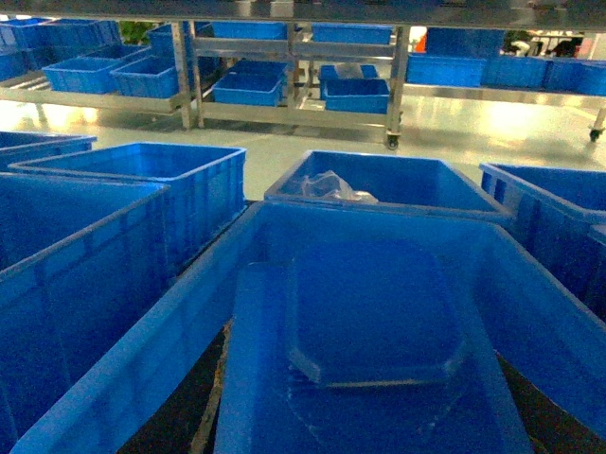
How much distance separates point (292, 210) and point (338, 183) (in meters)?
0.245

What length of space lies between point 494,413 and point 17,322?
36.3 centimetres

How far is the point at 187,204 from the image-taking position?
2.212 feet

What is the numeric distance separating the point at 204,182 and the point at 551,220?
23.83 inches

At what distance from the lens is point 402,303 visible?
6.9 cm

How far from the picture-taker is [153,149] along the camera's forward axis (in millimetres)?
1009

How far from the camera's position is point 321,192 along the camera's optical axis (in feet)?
2.509

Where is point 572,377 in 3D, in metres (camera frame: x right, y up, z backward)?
(0.197, -0.108, -0.286)

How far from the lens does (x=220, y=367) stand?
0.218 feet

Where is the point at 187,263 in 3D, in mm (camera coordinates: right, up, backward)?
(-223, -50, -680)

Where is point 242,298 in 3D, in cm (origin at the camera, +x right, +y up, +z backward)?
(-1.3, -1.2, -7.4)

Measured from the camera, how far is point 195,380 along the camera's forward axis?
0.215 ft

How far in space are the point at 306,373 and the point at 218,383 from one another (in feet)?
0.051

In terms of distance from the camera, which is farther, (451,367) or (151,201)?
(151,201)

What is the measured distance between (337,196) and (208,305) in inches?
17.08

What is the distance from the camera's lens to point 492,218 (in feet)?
1.666

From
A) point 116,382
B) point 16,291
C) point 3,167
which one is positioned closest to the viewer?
point 116,382

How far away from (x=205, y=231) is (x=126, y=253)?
30.6 cm

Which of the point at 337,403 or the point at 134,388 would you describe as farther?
the point at 134,388

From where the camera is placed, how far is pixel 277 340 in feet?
0.218

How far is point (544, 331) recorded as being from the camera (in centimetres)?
32.9

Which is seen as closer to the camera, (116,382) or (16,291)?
(116,382)

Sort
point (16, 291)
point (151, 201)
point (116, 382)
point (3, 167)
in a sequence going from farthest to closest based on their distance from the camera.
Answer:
1. point (3, 167)
2. point (151, 201)
3. point (16, 291)
4. point (116, 382)
